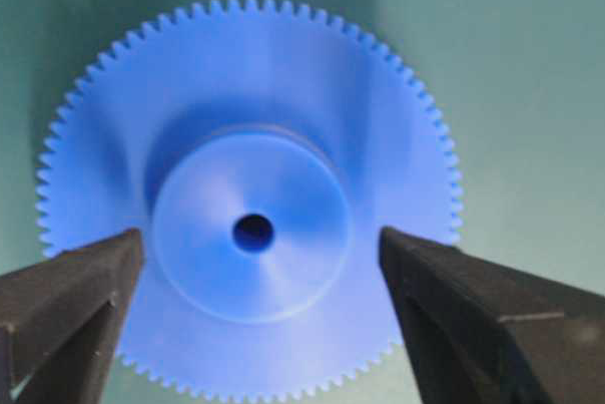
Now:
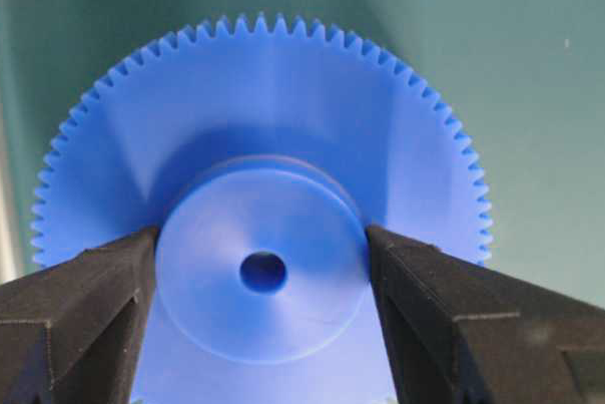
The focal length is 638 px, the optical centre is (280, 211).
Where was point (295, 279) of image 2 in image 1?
[284, 239]
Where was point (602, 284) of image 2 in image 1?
out of view
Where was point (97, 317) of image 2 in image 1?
on the gripper
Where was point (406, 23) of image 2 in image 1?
out of view
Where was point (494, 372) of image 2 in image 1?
on the gripper
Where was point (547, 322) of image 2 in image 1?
on the gripper
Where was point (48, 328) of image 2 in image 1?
on the gripper
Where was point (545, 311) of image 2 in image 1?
on the gripper
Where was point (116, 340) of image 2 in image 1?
on the gripper
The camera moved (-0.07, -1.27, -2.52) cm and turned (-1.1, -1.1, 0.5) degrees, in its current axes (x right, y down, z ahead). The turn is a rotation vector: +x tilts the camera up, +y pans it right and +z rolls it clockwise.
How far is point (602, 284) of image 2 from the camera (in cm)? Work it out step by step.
Same point in image 1: out of view, so can't triangulate
Depth by eye ≈ 23.0 cm
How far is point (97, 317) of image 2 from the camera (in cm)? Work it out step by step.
Same point in image 1: it moves with the camera, so can't triangulate
Depth by eye ≈ 12.0 cm
